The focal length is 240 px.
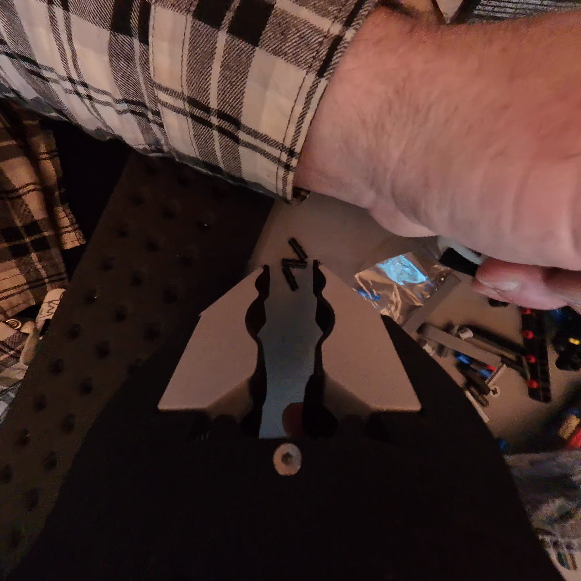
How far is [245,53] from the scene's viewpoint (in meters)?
0.072

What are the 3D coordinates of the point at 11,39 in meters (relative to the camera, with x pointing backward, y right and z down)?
(-0.099, -0.113, -0.102)

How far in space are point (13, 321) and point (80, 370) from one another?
11.6 centimetres

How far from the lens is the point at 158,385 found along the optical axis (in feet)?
0.221

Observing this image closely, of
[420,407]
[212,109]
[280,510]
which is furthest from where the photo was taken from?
[212,109]

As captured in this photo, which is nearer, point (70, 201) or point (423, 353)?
point (423, 353)

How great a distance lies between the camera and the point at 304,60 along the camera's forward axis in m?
0.068

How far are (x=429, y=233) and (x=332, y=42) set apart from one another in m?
0.075

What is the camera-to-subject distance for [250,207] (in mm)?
143

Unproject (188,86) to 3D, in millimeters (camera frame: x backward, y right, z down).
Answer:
(-83, -35, -70)

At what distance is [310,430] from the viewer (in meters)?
0.147

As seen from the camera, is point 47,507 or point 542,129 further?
point 47,507

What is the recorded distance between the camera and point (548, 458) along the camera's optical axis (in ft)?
0.444

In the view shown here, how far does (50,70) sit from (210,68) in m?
0.083

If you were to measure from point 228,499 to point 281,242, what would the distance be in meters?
0.140

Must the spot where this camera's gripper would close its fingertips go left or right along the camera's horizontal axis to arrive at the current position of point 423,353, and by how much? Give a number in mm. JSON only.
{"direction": "right", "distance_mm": 42}

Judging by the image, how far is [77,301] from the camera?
0.476 ft

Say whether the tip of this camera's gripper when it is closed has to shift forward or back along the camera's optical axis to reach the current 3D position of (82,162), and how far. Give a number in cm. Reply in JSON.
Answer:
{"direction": "forward", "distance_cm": 6.6}

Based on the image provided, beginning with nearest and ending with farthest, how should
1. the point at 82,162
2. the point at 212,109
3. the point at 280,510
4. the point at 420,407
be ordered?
the point at 280,510 < the point at 420,407 < the point at 212,109 < the point at 82,162

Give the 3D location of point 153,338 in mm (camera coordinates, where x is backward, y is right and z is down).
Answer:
(-136, -76, 27)

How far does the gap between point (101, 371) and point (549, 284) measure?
0.688ft

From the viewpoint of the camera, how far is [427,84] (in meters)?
0.062

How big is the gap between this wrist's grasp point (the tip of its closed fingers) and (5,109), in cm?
27.3

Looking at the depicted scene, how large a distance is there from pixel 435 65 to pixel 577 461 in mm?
199

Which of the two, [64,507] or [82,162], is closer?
[64,507]

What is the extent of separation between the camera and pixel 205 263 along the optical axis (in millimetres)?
140

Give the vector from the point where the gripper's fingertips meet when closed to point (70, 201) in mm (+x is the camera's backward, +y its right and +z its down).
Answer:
(-66, -198, -64)
